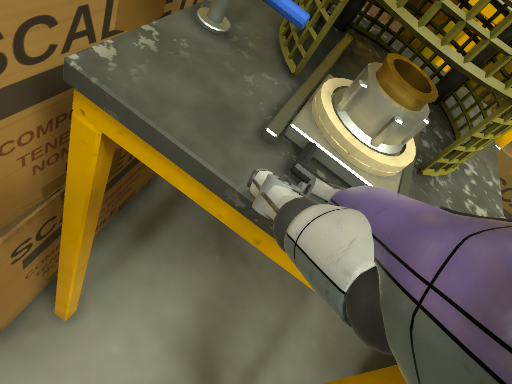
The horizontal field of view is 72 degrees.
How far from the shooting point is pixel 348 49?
475mm

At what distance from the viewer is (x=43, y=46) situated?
29.2cm

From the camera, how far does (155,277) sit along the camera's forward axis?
0.822 metres

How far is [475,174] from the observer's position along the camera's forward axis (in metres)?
0.438

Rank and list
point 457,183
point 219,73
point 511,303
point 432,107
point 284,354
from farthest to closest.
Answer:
point 284,354
point 432,107
point 457,183
point 219,73
point 511,303

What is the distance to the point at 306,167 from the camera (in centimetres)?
26.9

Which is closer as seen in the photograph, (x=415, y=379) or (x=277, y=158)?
(x=415, y=379)

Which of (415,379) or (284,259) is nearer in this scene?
(415,379)

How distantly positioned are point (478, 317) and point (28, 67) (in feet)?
1.150

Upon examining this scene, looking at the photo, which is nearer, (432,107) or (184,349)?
(432,107)

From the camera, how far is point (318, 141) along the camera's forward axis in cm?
29.6

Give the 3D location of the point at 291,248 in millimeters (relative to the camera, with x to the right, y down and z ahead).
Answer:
(12, 18, 114)

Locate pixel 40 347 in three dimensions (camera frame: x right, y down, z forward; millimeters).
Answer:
(-402, 290, 654)

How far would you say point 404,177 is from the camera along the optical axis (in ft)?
1.097

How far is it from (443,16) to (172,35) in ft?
5.367

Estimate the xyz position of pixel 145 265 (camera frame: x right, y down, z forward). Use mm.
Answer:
(-261, 173, 827)

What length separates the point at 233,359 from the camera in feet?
2.622

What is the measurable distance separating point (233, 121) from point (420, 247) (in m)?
0.230

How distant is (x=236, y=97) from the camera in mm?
305

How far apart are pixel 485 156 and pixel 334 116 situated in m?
0.312

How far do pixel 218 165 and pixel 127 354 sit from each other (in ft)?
2.039

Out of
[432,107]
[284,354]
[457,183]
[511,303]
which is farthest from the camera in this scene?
[284,354]

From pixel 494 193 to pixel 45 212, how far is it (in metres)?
0.589
